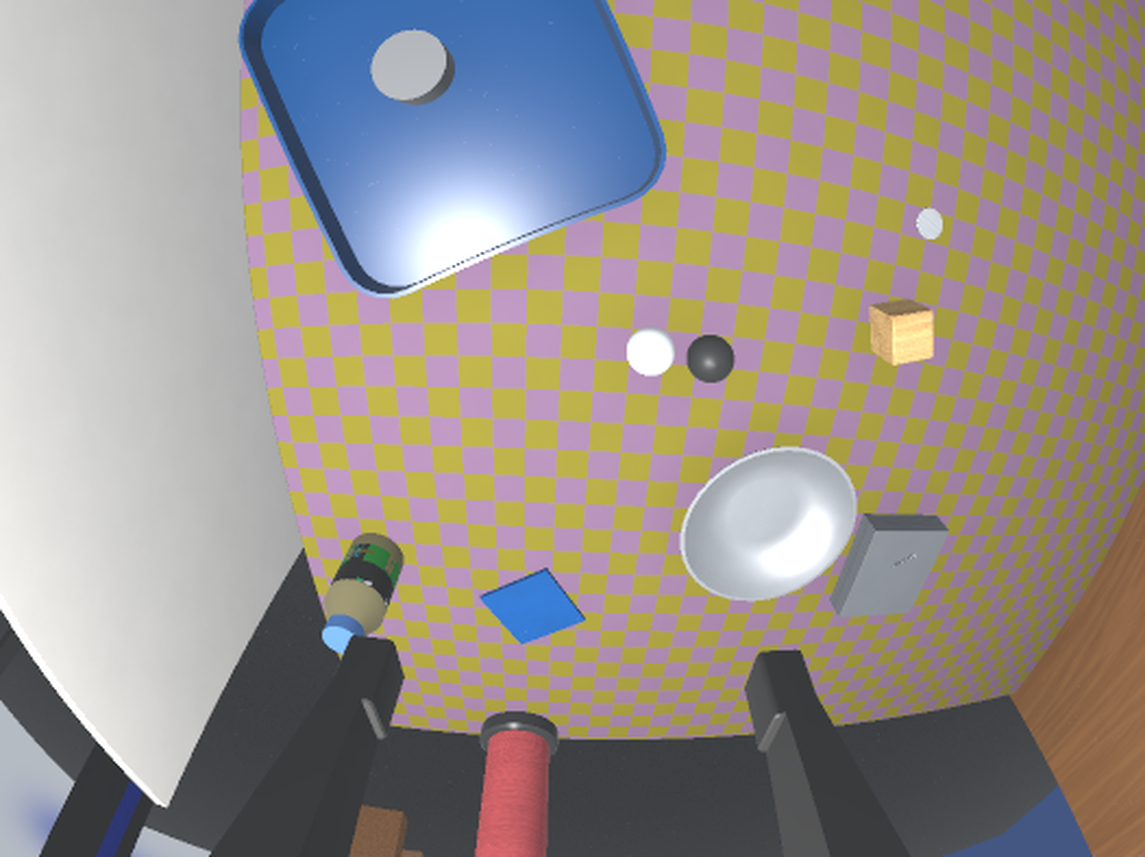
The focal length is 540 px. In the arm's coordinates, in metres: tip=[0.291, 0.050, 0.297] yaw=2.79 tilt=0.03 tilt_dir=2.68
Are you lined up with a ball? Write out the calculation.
Ball: at (649, 351)
Going straight down, the gripper lands at: (572, 332)
Offset right in the picture ≈ 0.048 m
Offset up in the picture ≈ -0.003 m
Picture right, in the arm's axes = (cos(yaw), sin(yaw)) = (cos(2.79), sin(2.79)) = (-0.939, 0.344)
Picture up, in the arm's axes = (-sin(yaw), cos(yaw)) = (-0.344, -0.939)
Move = offset right × picture right + offset up × picture up = 0.048 × (-0.939, 0.344) + (-0.003) × (-0.344, -0.939) = (-0.044, 0.019) m
New position = tip + move = (0.291, 0.050) + (-0.044, 0.019) = (0.247, 0.069) m
Length of the move = √((-0.044)² + 0.019²) = 0.048 m
Lined up (within 0.02 m)? 0.048 ≥ 0.02, so no
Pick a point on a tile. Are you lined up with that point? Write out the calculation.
Tile: at (532, 605)
Going straight down, the gripper lands at: (572, 332)
Offset right in the picture ≈ -0.032 m
Offset up in the picture ≈ -0.242 m
Picture right, in the arm's axes = (cos(yaw), sin(yaw)) = (cos(2.79), sin(2.79)) = (-0.939, 0.344)
Picture up, in the arm's axes = (-sin(yaw), cos(yaw)) = (-0.344, -0.939)
Move = offset right × picture right + offset up × picture up = -0.032 × (-0.939, 0.344) + (-0.242) × (-0.344, -0.939) = (0.113, 0.216) m
New position = tip + move = (0.291, 0.050) + (0.113, 0.216) = (0.404, 0.266) m
Length of the move = √(0.113² + 0.216²) = 0.244 m
Lined up (within 0.02 m)? 0.244 ≥ 0.02, so no
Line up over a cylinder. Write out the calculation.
Cylinder: at (412, 68)
Going straight down, the gripper lands at: (572, 332)
Offset right in the picture ≈ -0.094 m
Offset up in the picture ≈ 0.174 m
Picture right, in the arm's axes = (cos(yaw), sin(yaw)) = (cos(2.79), sin(2.79)) = (-0.939, 0.344)
Picture up, in the arm's axes = (-sin(yaw), cos(yaw)) = (-0.344, -0.939)
Move = offset right × picture right + offset up × picture up = -0.094 × (-0.939, 0.344) + 0.174 × (-0.344, -0.939) = (0.028, -0.196) m
New position = tip + move = (0.291, 0.050) + (0.028, -0.196) = (0.319, -0.146) m
Length of the move = √(0.028² + (-0.196)²) = 0.198 m
Lined up to begin with (within 0.02 m)? 0.198 ≥ 0.02, so no
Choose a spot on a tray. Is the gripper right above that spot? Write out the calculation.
Tray: at (469, 148)
Going straight down, the gripper lands at: (572, 332)
Offset right in the picture ≈ -0.065 m
Offset up in the picture ≈ 0.123 m
Picture right, in the arm's axes = (cos(yaw), sin(yaw)) = (cos(2.79), sin(2.79)) = (-0.939, 0.344)
Picture up, in the arm's axes = (-sin(yaw), cos(yaw)) = (-0.344, -0.939)
Move = offset right × picture right + offset up × picture up = -0.065 × (-0.939, 0.344) + 0.123 × (-0.344, -0.939) = (0.019, -0.138) m
New position = tip + move = (0.291, 0.050) + (0.019, -0.138) = (0.310, -0.088) m
Length of the move = √(0.019² + (-0.138)²) = 0.139 m
Lined up (within 0.02 m)? 0.139 ≥ 0.02, so no
